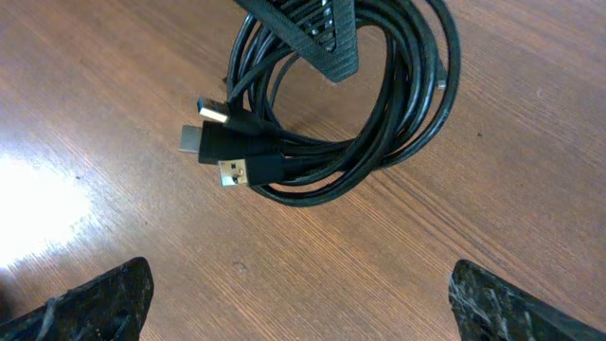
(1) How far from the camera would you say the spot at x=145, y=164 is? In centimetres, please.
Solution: It's 33.9 cm away.
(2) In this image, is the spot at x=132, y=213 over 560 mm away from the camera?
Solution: No.
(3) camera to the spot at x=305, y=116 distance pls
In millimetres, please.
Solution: Estimated at 356 mm.
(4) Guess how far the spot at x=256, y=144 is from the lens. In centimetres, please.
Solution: Roughly 15.6 cm from the viewpoint.
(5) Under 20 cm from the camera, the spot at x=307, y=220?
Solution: No.
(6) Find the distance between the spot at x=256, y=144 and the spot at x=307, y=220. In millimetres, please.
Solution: Approximately 170 mm.
